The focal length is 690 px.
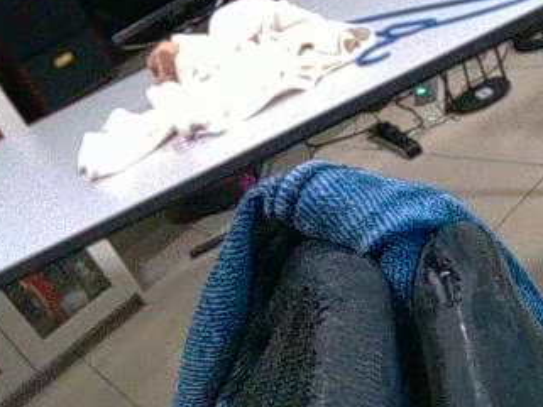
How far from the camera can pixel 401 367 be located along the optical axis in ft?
0.215

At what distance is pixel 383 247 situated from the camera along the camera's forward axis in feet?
0.247

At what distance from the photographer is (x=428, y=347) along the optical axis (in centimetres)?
6.3

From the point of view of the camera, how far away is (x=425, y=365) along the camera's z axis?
0.065 m

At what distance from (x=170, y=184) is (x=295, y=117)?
0.151m

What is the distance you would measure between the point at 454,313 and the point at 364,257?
1.3cm

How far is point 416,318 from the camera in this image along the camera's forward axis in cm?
6.9

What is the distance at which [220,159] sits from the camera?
73.7 cm

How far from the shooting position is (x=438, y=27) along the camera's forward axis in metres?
0.786

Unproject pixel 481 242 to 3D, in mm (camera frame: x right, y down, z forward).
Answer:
(23, 4, 74)

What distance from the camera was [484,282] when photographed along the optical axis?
0.223 feet

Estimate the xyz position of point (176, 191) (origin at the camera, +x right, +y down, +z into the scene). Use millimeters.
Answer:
(-98, -13, 735)

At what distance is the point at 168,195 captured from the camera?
2.414 feet

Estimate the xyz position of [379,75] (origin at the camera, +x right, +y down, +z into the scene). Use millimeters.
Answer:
(117, -139, 737)

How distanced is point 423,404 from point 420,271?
0.015m

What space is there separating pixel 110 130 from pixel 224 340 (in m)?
0.870

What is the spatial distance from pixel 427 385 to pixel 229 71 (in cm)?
84.2
